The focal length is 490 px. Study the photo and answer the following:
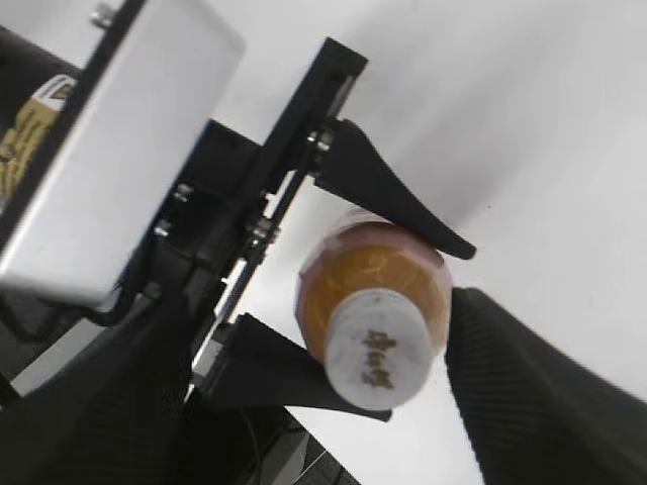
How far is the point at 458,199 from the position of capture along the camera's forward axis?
343 mm

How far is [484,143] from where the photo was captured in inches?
13.28

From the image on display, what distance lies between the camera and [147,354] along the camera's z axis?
0.093 metres

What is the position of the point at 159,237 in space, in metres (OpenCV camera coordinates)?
(-0.052, 0.004, 0.155)

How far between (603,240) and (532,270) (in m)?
0.049

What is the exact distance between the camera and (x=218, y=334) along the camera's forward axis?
187mm

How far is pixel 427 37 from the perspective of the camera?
335mm

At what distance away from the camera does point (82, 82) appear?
0.303 feet

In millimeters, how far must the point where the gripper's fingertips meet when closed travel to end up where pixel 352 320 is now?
17

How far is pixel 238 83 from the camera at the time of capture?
35.3 cm

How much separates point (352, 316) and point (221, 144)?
7.3 cm

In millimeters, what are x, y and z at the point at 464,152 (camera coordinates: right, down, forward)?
(95, -49, 339)

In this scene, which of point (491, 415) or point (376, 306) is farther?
point (376, 306)

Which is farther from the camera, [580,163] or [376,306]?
[580,163]

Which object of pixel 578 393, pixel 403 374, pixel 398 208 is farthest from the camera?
pixel 398 208

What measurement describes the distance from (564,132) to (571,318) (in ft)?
0.415

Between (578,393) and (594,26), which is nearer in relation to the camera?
(578,393)

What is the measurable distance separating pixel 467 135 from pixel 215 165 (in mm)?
224

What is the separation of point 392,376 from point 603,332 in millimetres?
270

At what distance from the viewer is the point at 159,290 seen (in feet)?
0.564

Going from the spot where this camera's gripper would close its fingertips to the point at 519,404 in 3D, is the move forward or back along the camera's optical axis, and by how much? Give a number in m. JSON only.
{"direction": "back", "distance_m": 0.037}

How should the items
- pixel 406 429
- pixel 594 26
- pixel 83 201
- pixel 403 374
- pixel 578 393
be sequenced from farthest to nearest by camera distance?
pixel 406 429 → pixel 594 26 → pixel 403 374 → pixel 83 201 → pixel 578 393

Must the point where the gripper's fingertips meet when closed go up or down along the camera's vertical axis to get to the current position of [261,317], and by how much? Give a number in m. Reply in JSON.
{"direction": "down", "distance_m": 0.044}

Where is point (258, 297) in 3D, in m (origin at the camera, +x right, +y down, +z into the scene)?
(-0.050, 0.054, 0.368)

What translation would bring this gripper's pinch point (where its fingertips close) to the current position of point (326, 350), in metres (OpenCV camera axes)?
(0.001, 0.010, 0.018)

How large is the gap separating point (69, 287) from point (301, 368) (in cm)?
10.5

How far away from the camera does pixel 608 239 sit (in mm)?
335
